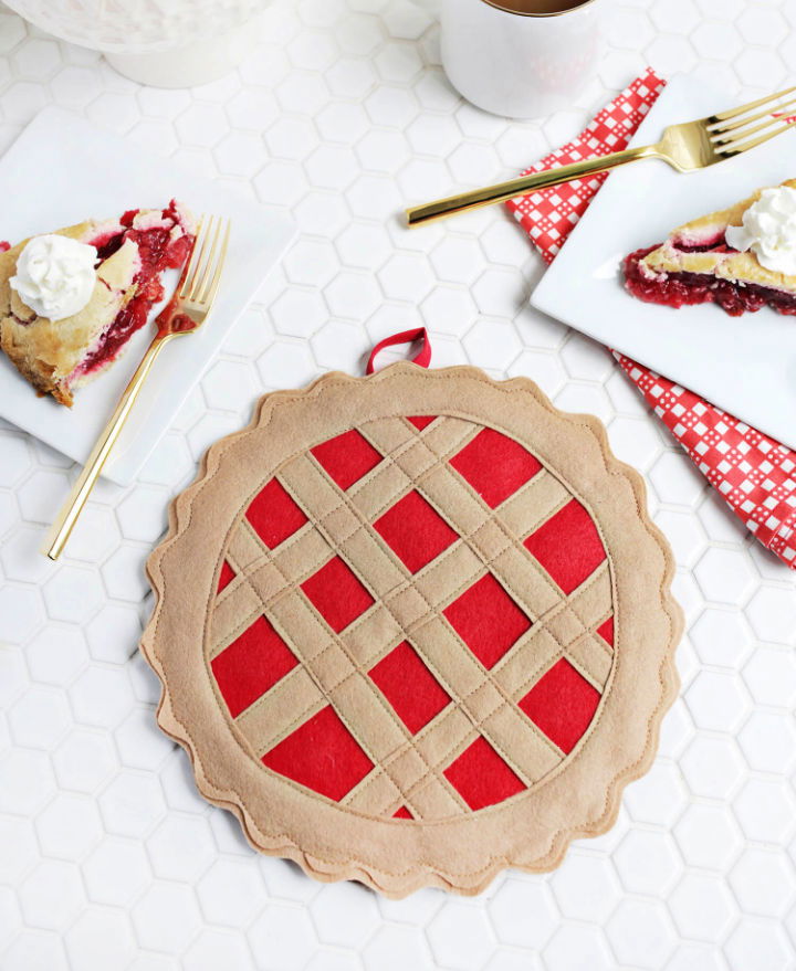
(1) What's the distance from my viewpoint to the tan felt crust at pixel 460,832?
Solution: 24.9 inches.
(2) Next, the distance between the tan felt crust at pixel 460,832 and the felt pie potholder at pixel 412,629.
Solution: 3.6 inches.
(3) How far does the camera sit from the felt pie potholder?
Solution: 25.7 inches.
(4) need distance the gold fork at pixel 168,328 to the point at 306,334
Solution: 2.6 inches.
